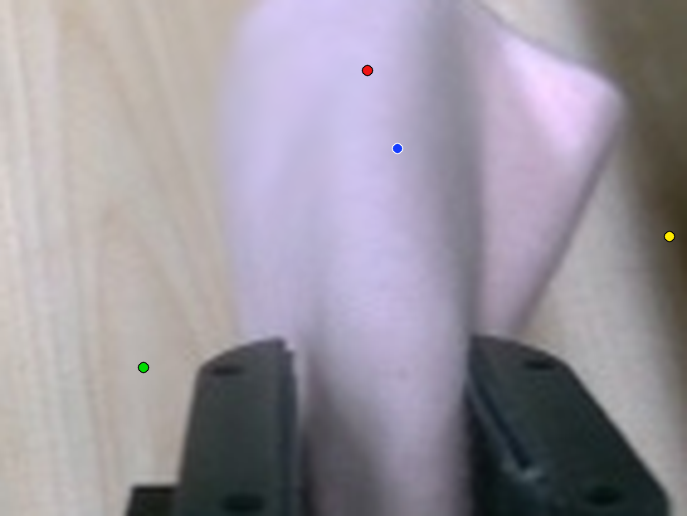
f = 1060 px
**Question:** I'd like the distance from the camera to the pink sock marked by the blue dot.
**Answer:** about 13.0 cm

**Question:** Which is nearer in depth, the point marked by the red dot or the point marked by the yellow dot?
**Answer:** the point marked by the red dot

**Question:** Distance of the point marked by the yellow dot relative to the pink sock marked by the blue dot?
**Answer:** about 6.3 cm

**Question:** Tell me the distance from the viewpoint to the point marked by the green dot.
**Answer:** about 18.8 cm

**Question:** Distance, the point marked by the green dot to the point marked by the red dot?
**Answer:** about 7.6 cm

